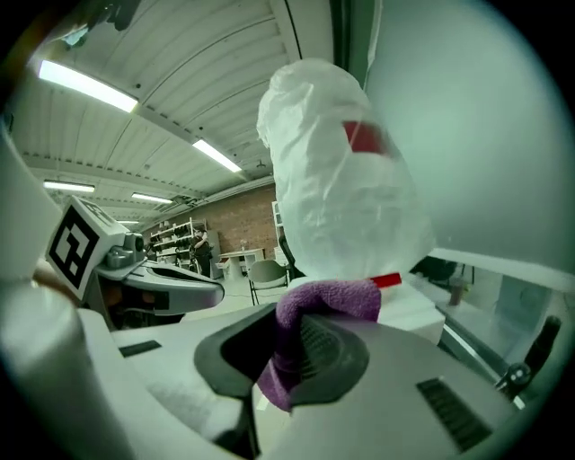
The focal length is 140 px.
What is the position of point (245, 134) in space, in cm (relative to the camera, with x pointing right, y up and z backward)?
(-75.2, 177.6, -204.6)

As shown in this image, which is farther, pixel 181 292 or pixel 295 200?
pixel 295 200

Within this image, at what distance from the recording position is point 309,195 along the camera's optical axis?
0.189m

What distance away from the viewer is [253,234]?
3.727m

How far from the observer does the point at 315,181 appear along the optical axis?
0.593 ft

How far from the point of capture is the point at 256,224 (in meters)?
3.694

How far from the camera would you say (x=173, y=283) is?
0.107 metres

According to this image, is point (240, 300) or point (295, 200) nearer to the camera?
point (295, 200)

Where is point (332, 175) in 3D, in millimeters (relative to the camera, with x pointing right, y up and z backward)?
(61, 79, -170)

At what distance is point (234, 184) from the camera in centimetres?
374.8

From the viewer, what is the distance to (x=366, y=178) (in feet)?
0.522

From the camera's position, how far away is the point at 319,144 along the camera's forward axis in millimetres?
167

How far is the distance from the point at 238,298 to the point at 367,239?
260.5 centimetres

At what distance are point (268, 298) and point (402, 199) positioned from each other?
2.324 metres

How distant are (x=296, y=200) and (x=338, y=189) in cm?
6.7

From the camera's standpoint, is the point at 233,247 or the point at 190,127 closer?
the point at 190,127

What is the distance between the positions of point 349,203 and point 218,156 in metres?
2.587
